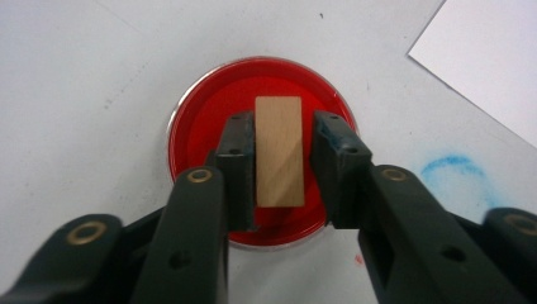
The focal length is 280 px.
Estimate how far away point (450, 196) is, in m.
0.128
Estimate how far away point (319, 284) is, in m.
0.118
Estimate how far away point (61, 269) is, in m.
0.046
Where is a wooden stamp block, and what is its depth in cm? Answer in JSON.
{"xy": [280, 148], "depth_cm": 8.3}
